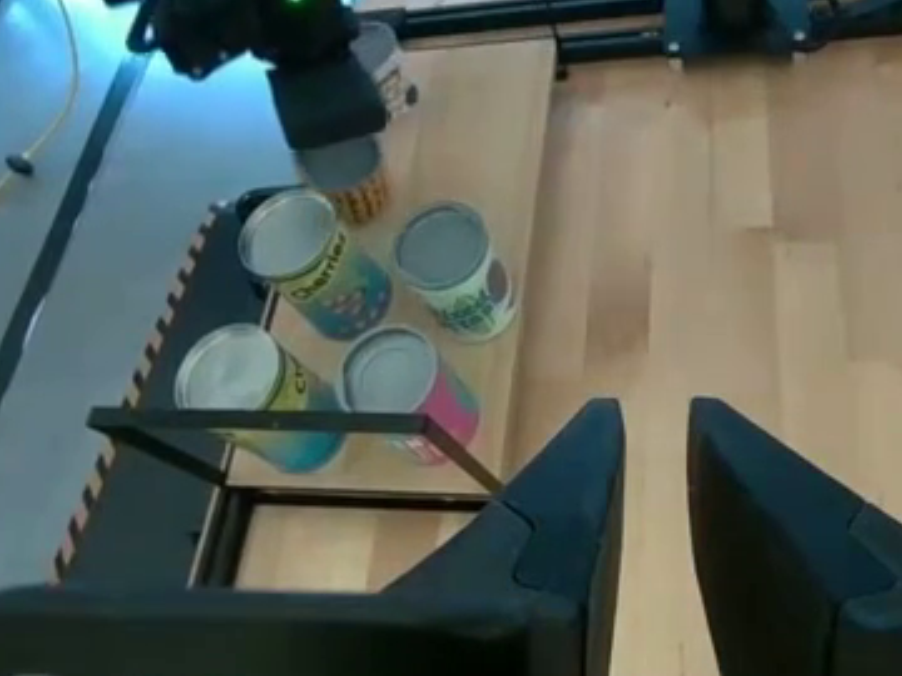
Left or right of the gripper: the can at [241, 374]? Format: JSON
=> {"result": "left"}
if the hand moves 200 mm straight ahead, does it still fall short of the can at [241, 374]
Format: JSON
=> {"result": true}
